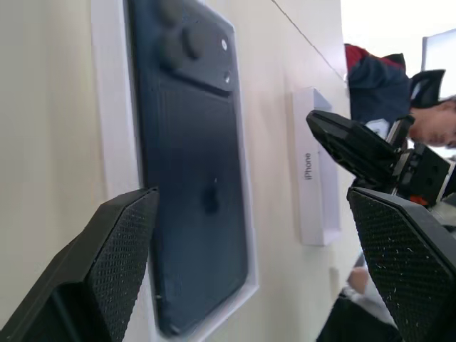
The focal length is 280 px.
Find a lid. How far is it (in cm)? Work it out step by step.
Position in the image: (313, 166)
Endpoints: (310, 87), (321, 246)
Span in the image = sqrt((321 - 310)^2 + (246 - 87)^2) = 159 px
Physical span: about 18.5 cm
Depth = focal length * physical span / span in the image = 280 * 18.5 / 159 = 32.6 cm
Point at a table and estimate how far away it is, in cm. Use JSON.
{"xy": [43, 107], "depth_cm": 10.5}
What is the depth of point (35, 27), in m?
0.105
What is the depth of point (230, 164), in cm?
17.6
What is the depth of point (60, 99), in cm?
11.0
